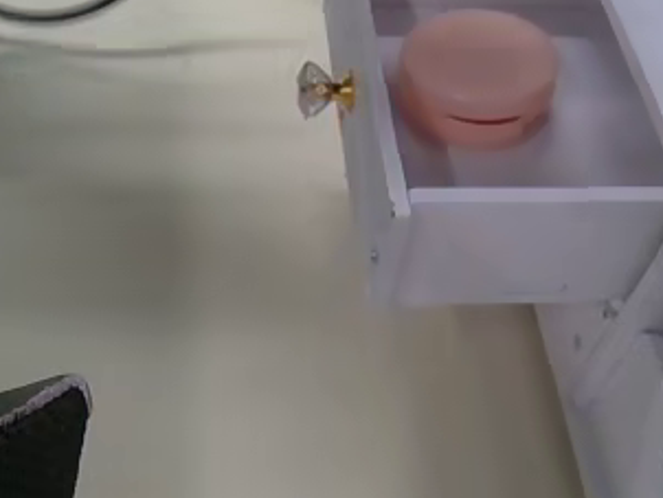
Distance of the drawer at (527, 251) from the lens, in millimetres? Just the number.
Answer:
240
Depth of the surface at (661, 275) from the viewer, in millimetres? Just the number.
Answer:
247
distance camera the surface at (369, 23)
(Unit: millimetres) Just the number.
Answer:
273
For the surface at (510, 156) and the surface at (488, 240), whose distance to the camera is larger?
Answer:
surface at (510, 156)
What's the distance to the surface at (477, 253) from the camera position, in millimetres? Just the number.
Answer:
238
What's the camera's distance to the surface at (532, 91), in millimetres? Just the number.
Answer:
284
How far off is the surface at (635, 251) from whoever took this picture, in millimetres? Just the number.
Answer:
248
